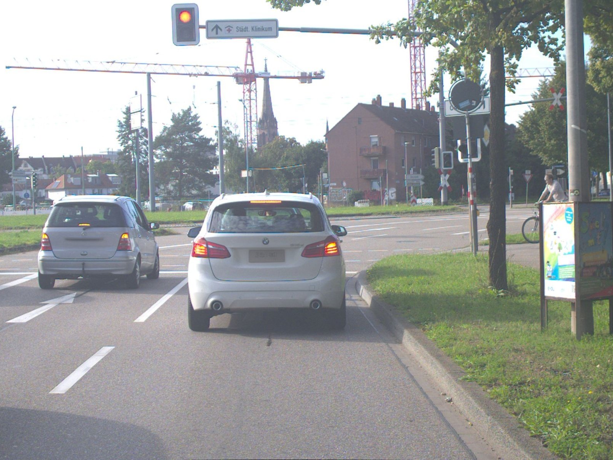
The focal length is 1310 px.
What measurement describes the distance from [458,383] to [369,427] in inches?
51.4

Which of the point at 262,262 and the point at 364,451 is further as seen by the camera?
the point at 262,262

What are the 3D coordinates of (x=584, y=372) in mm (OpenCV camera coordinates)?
(2050, 1040, 9727)

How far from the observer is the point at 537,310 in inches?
586

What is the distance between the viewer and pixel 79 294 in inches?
805

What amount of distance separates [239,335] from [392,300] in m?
3.32

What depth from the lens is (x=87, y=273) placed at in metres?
21.3

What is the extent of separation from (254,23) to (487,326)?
19.6 metres

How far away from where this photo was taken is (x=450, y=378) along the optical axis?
10.2 meters

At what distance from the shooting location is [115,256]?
21.3 m

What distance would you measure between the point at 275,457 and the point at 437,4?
903cm

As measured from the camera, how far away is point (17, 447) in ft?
26.3

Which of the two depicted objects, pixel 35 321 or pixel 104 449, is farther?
pixel 35 321

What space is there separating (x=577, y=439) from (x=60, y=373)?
545 cm

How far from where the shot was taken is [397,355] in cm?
1257

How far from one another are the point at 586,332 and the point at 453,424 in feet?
10.6

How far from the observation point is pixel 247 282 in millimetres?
14245

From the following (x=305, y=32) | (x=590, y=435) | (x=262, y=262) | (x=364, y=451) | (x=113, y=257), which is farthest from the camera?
(x=305, y=32)

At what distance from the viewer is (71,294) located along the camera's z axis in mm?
20611

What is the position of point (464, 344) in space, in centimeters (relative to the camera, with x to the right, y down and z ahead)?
(145, 104, 1204)

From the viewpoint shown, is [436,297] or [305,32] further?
[305,32]

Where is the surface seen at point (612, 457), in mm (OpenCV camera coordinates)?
(1567, 1158, 6757)

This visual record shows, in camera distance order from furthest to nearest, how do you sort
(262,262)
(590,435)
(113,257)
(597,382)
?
1. (113,257)
2. (262,262)
3. (597,382)
4. (590,435)
